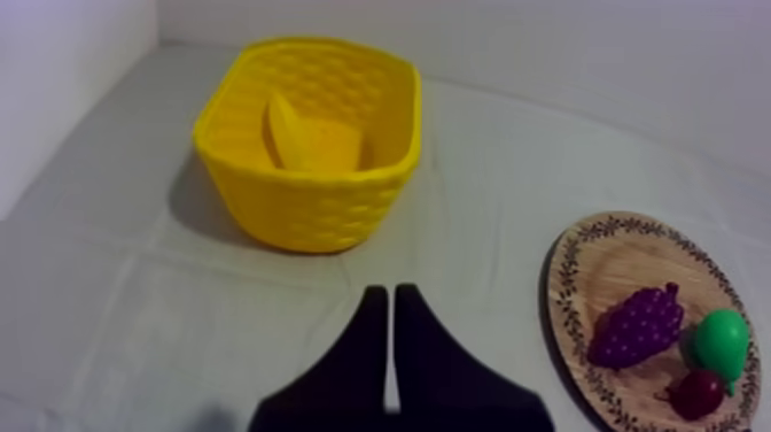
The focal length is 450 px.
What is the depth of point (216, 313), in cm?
35.6
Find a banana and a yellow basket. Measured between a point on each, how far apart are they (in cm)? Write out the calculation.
Banana: at (286, 137), depth: about 50.4 cm
Yellow basket: at (311, 218), depth: about 36.0 cm
Difference in the image plane: about 11.0 cm
Depth difference = 50.4 - 36.0 = 14.4 cm
Distance = sqrt(difference in the image plane^2 + depth difference^2) = sqrt(11.0^2 + 14.4^2) = 18.1 cm
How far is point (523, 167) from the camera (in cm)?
56.8
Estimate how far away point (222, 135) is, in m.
0.396
